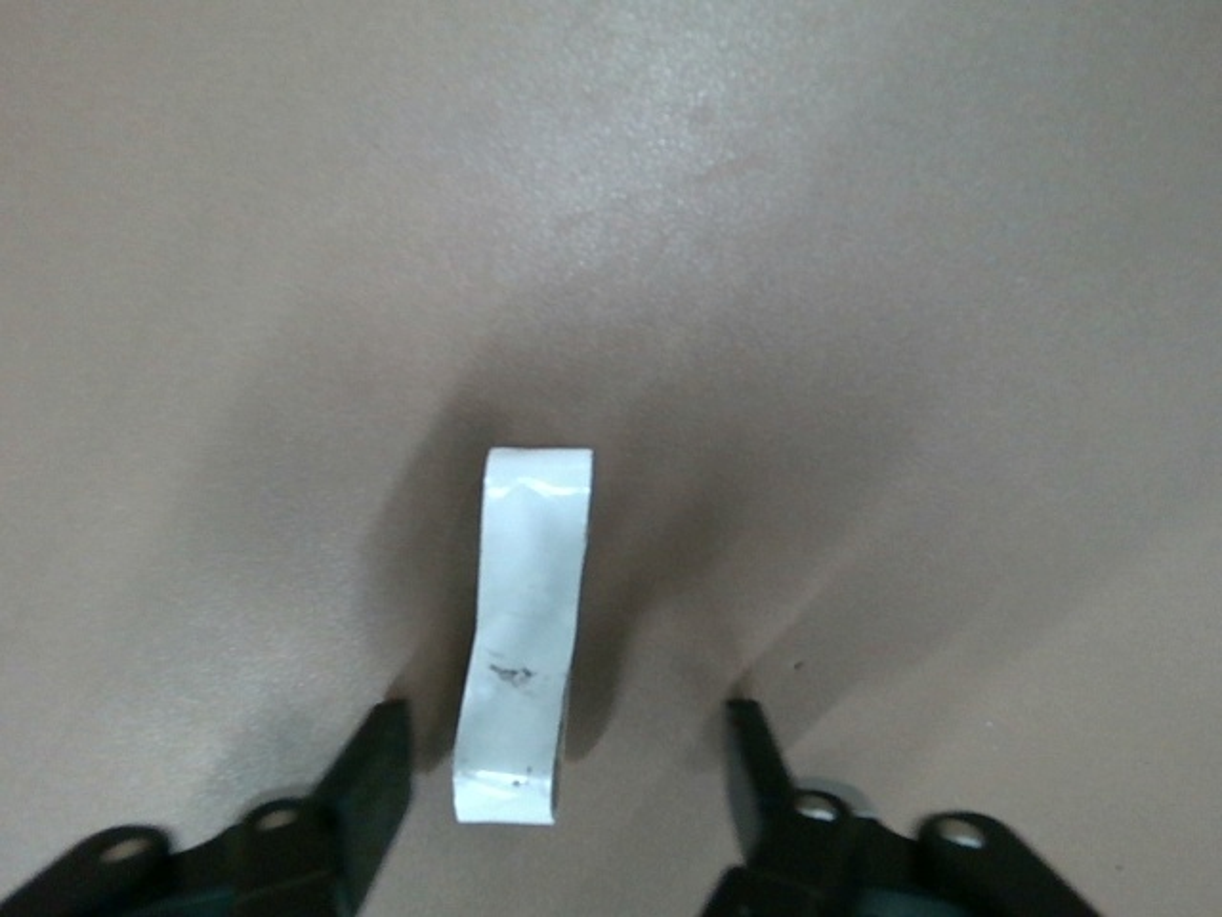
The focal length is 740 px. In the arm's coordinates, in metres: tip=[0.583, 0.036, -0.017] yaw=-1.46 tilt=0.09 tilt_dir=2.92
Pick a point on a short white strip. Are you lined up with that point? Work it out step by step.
Short white strip: at (527, 614)
Going straight down, the gripper lands at: (567, 730)
Offset right in the picture ≈ -0.004 m
Offset up in the picture ≈ 0.039 m
Picture right, in the arm's axes = (cos(yaw), sin(yaw)) = (cos(-1.46), sin(-1.46)) = (0.111, -0.994)
Picture up, in the arm's axes = (-sin(yaw), cos(yaw)) = (0.994, 0.111)
Move = offset right * picture right + offset up * picture up = -0.004 * (0.111, -0.994) + 0.039 * (0.994, 0.111) = (0.038, 0.008) m
Goal = tip + move = (0.583, 0.036) + (0.038, 0.008) = (0.621, 0.044) m
Length of the move = sqrt(0.038^2 + 0.008^2) = 0.039 m
Lined up (within 0.02 m)? 0.039 >= 0.02, so no
